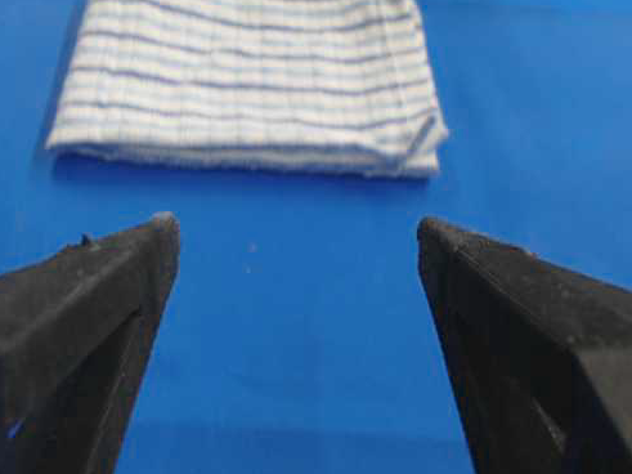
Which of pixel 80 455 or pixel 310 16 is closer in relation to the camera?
pixel 80 455

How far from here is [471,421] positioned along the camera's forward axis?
0.449 ft

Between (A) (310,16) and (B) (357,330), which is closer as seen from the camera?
(B) (357,330)

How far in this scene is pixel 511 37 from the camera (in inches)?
19.04

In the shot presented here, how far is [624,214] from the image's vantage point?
0.400 m

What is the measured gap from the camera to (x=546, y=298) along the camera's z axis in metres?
0.111

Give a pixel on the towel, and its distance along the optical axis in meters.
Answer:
(246, 76), 0.421 meters

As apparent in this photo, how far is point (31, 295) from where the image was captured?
110 millimetres

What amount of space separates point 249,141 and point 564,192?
15.7 cm

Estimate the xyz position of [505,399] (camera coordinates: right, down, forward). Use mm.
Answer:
(30, 26, 133)

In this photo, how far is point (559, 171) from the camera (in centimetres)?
41.4

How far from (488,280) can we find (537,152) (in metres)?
0.316

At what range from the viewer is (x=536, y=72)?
46.5cm

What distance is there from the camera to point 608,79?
468mm

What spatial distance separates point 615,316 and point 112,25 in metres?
0.368

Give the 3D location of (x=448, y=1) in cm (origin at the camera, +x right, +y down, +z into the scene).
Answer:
(8.1, -14.4, 49.9)

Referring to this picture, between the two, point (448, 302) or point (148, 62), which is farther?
point (148, 62)

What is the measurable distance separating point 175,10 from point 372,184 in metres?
0.151
